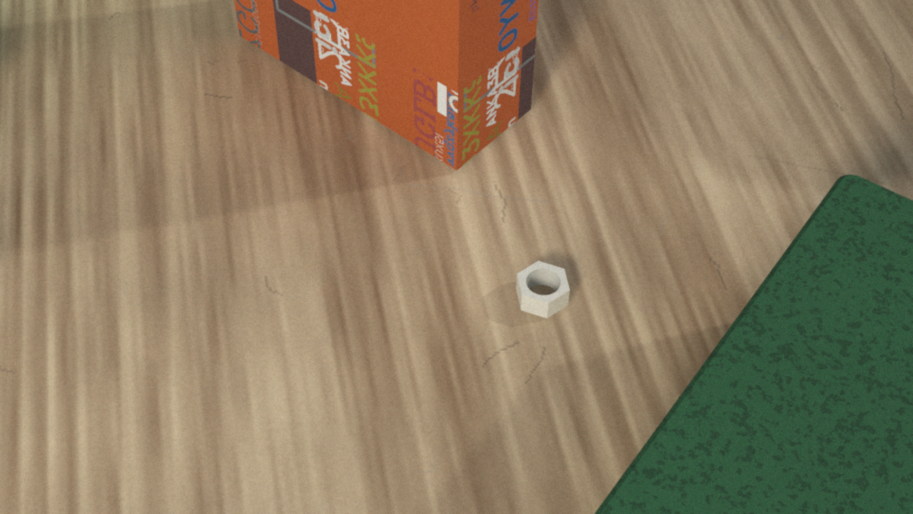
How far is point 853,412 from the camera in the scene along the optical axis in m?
0.21

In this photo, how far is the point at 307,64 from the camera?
12.13 inches

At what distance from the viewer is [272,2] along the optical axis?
0.993 feet

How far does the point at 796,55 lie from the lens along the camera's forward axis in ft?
1.05

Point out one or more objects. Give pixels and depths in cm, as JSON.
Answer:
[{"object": "nut", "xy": [545, 278], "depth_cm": 27.1}]

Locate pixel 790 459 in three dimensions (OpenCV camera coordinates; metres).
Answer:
(0.050, 0.030, 0.200)

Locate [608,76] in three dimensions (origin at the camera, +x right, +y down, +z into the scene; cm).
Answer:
(3.6, -4.2, 31.4)

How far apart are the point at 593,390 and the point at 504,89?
73 mm

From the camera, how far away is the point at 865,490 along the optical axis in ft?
0.65

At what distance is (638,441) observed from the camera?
24.8 cm

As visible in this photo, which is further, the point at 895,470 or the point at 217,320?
the point at 217,320

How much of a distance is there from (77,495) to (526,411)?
8.3 centimetres

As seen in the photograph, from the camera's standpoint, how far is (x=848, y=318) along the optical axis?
218mm

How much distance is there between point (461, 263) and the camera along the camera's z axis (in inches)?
10.87

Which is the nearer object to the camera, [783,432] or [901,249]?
[783,432]

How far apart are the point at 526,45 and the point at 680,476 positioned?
12.0 centimetres

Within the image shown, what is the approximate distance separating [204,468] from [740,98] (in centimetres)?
15.0

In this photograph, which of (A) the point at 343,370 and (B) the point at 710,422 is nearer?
(B) the point at 710,422
